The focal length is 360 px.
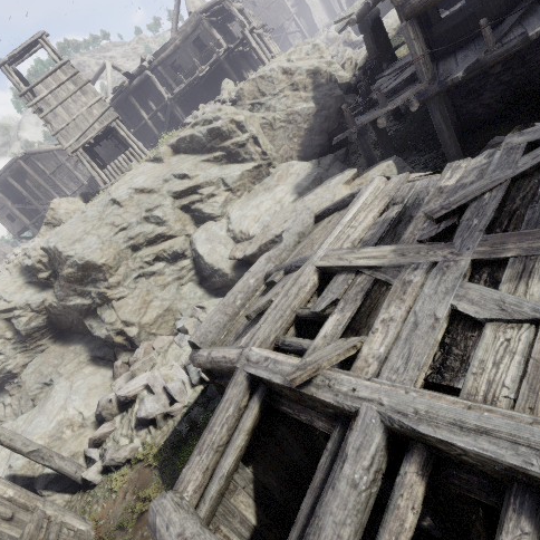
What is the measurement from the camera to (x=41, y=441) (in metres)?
11.9

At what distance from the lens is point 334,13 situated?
6512cm

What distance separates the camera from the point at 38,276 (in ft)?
49.9

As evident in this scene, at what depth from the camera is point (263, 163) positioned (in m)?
18.1

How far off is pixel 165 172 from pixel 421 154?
10.7 meters

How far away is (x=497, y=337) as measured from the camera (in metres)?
3.30

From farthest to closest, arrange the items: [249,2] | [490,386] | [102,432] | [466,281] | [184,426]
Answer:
[249,2], [102,432], [184,426], [466,281], [490,386]

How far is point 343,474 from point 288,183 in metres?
14.2

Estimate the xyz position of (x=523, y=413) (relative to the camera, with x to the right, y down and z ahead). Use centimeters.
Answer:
(186, 106, 271)

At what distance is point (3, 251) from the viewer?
4715cm

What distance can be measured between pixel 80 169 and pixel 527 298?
4352 centimetres

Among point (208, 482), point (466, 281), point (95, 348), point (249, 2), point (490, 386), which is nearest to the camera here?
point (490, 386)

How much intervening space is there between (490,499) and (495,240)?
262cm

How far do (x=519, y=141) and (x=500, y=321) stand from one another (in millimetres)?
3462

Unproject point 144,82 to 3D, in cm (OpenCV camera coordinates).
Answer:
(-909, -1354, 2548)

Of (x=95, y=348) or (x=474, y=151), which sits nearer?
(x=474, y=151)

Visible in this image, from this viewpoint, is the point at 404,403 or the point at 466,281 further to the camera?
the point at 466,281

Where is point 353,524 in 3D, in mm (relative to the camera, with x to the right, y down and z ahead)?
(689, 2133, 2997)

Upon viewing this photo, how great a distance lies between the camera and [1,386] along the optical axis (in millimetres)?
16175

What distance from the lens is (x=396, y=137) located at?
53.2 feet

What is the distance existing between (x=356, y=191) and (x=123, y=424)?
1002cm

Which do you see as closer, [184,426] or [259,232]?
[184,426]

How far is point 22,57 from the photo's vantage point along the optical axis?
20.5 metres
